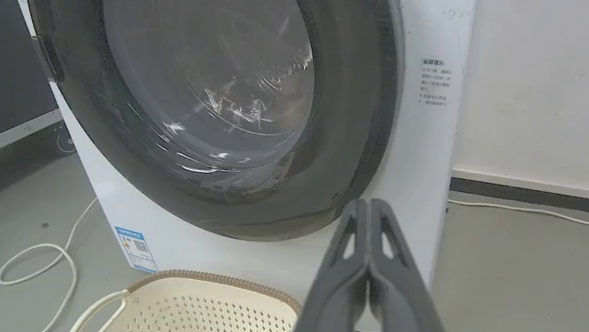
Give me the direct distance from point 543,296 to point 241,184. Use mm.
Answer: Around 625 millimetres
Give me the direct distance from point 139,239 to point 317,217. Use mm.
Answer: Around 441 millimetres
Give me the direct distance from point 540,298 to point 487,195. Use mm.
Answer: Around 344 millimetres
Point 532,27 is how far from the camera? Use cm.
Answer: Around 71.5 centimetres
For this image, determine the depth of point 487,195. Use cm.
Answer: Around 92.3 centimetres
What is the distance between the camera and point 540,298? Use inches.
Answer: Around 25.0 inches
